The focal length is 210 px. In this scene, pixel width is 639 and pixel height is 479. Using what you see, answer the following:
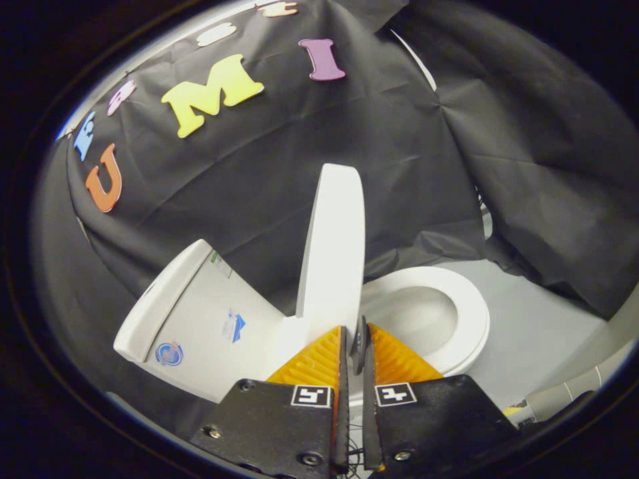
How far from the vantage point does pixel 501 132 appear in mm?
411

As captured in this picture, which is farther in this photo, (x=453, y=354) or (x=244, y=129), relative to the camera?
(x=244, y=129)

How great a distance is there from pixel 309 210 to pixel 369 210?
0.289m

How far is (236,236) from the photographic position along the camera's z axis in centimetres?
97.5

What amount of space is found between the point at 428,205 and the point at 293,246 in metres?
0.722

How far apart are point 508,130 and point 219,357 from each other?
1000 mm

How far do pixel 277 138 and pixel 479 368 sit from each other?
3.973 feet

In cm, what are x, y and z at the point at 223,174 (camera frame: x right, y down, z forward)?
(-42.0, -31.2, 80.9)

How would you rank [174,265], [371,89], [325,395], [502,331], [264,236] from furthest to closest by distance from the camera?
[264,236] → [371,89] → [502,331] → [174,265] → [325,395]

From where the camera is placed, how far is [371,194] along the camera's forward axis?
0.978 m

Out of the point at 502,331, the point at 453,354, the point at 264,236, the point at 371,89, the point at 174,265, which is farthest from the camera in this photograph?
the point at 264,236

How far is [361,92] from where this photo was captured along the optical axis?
702mm

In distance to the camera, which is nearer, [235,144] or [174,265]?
[174,265]

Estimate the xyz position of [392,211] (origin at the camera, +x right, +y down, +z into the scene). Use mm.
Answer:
(360, -164, 1018)

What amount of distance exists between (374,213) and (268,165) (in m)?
0.569

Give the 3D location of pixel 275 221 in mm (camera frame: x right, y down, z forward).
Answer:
(-208, -97, 987)

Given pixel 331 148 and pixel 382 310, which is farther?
pixel 331 148

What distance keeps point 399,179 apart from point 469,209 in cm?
44.0

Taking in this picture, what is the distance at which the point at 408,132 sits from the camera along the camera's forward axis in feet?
2.573

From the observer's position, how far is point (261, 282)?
44.95 inches

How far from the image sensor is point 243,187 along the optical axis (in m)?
0.865

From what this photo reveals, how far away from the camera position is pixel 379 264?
120.5 centimetres

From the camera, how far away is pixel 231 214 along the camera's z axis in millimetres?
914
